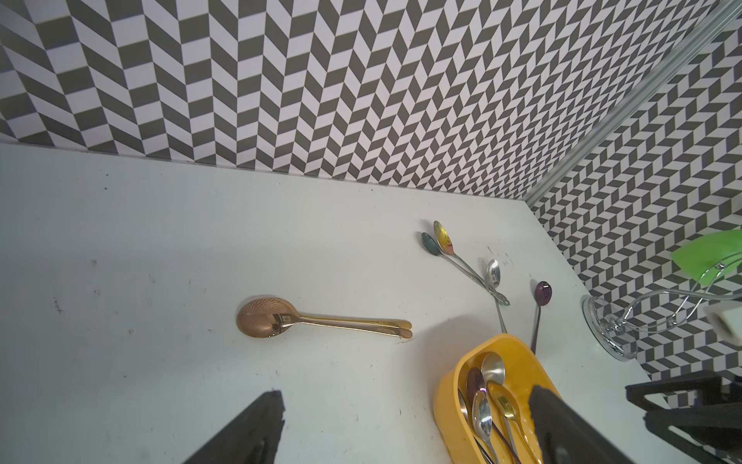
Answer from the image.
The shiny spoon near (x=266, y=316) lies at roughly 29.0 centimetres from the camera.
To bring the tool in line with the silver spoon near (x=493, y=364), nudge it right.
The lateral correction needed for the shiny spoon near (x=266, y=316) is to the left.
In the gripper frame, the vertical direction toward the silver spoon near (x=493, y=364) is down.
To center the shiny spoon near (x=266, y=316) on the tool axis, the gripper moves 13.6 centimetres left and 11.1 centimetres down.
